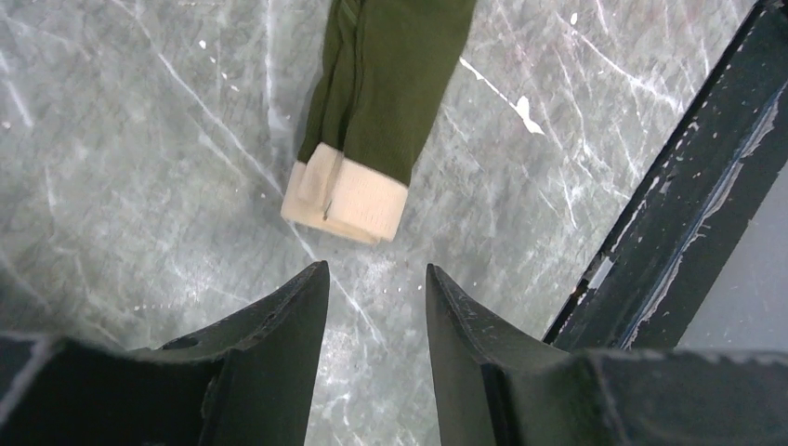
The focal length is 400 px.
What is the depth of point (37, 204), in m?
0.223
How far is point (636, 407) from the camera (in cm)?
3.1
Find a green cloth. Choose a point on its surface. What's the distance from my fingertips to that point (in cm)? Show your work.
Where the fingertips would meet: pixel (376, 272), depth ≈ 14.9 cm
Green cloth: pixel (395, 39), depth ≈ 25.4 cm
Ahead = object depth − fingertip depth = 25.4 − 14.9 = 10.5 cm
Right of the fingertips ≈ 0.8 cm
Down from the fingertips ≈ -13.6 cm
Straight-line distance = √(ahead² + right² + down²) = √(10.5² + 0.8² + (-13.6)²) = 17.2 cm
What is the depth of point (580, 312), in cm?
33.4
